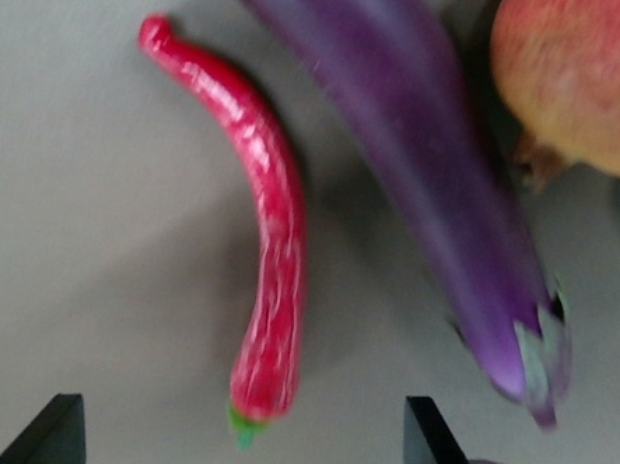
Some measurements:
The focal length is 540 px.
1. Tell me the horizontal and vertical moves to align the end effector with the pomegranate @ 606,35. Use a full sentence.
In the wrist camera view, aligning the jaws with the pomegranate @ 606,35 takes a move of 9.0 cm to the right and 10.6 cm up.
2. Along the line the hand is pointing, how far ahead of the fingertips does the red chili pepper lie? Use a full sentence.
Projected onto the approach axis, the distance from the fingertips to the red chili pepper comes to 4.3 cm.
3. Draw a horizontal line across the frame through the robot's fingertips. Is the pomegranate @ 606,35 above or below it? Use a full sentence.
In the frame, the pomegranate @ 606,35 is above the robot's fingertips.
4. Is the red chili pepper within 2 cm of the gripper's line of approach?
yep
